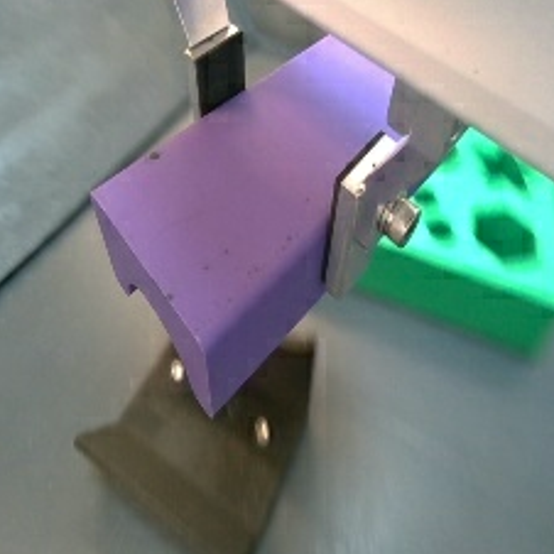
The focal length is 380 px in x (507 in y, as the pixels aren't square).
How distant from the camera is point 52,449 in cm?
26.9

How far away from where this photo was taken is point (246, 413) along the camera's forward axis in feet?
0.92

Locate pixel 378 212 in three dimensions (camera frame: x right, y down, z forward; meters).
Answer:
(0.031, -0.015, 0.117)

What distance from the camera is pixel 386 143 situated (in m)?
0.11

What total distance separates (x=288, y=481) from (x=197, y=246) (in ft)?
0.62

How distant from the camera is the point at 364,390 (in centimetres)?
30.0

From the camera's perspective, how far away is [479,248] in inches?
12.23

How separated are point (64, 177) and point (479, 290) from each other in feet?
1.30

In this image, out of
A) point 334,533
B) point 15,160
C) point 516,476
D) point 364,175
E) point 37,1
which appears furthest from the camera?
point 37,1

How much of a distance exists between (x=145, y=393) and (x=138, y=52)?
339 millimetres

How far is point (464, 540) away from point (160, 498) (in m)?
0.19

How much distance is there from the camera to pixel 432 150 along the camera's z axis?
0.332ft

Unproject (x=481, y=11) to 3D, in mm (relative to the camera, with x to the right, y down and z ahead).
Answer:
(33, -32, 62)

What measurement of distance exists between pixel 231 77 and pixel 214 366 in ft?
0.29

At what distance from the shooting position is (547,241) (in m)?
0.32

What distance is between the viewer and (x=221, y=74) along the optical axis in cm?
14.7

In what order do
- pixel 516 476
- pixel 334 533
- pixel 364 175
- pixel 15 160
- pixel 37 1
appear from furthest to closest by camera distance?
1. pixel 37 1
2. pixel 15 160
3. pixel 516 476
4. pixel 334 533
5. pixel 364 175

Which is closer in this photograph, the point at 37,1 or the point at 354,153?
the point at 354,153

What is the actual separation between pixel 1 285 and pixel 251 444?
26.5 cm

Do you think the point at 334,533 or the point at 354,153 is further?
the point at 334,533

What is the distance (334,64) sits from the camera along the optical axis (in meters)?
0.16

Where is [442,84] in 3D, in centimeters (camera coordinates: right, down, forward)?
(3.0, -2.6, 7.0)

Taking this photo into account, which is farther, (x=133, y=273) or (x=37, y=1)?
(x=37, y=1)
